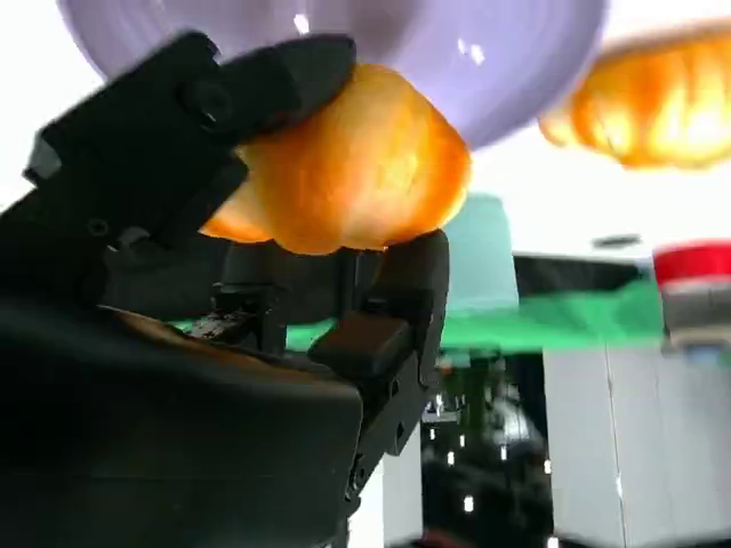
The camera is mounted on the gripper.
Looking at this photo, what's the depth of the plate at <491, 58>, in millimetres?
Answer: Approx. 197mm.
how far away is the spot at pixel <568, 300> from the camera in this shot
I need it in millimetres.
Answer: Approx. 865mm.
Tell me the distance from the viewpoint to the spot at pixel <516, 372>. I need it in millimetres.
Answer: Approx. 4233mm.
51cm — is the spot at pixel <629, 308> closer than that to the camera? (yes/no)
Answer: No.
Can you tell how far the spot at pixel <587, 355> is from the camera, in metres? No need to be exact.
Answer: Approx. 2.36m.
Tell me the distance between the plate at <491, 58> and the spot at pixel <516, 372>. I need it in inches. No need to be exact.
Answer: Approx. 172in.
